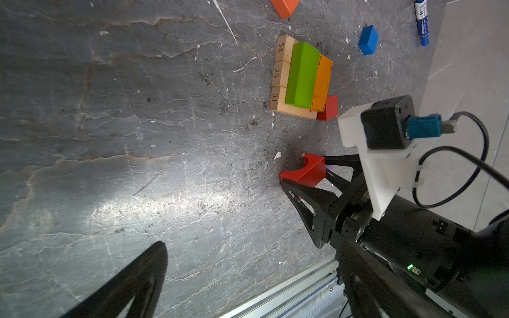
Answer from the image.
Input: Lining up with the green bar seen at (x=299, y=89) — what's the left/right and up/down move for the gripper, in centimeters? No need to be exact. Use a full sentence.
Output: To point right at the green bar seen at (x=299, y=89), I need to shift 5 centimeters to the right and 6 centimeters up.
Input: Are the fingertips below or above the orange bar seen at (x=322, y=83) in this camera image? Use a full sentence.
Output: The fingertips appear below the orange bar seen at (x=322, y=83) in the camera image.
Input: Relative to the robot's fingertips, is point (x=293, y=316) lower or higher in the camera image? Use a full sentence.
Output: In the camera image, point (x=293, y=316) appears lower than the robot's fingertips.
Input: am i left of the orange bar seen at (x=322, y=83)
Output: yes
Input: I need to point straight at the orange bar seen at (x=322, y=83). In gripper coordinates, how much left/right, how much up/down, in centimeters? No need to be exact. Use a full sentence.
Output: To line the gripper up with the orange bar seen at (x=322, y=83) in its own frame, it should move 8 centimeters to the right and 6 centimeters up.
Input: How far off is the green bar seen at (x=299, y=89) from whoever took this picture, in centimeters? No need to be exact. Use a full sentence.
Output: In this image, the depth of the green bar seen at (x=299, y=89) is roughly 19 centimeters.
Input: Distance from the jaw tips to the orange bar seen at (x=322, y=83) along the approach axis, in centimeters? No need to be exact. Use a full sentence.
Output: Depth-wise, along the approach, the orange bar seen at (x=322, y=83) lies in front of the fingers by 16 centimeters.
